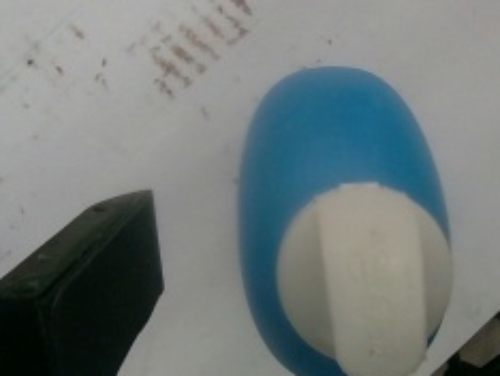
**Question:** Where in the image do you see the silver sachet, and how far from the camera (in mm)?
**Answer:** No silver sachet in view

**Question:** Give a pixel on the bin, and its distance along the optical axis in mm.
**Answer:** Bin not found

**Question:** How far should the jaws open to grab the white cap @ (368, 278)? In mm, please.
**Answer:** 31

**Question:** Give the pixel coordinates of the bottle.
**Answer:** (340, 169)

